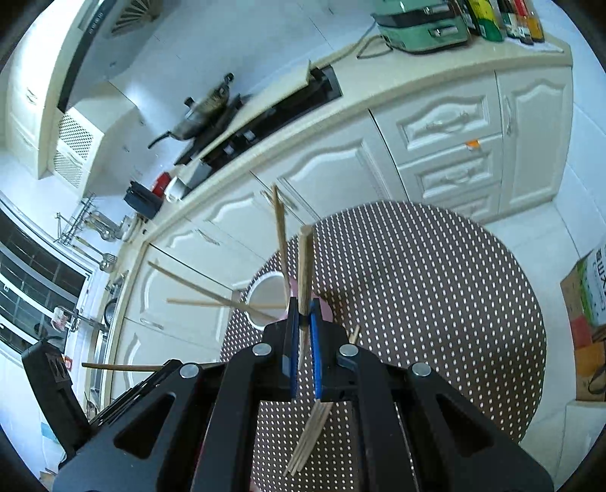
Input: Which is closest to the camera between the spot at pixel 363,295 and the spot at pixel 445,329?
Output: spot at pixel 445,329
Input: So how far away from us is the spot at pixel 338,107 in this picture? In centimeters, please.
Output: 50.9
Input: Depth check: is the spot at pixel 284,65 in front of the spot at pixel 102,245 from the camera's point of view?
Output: Yep.
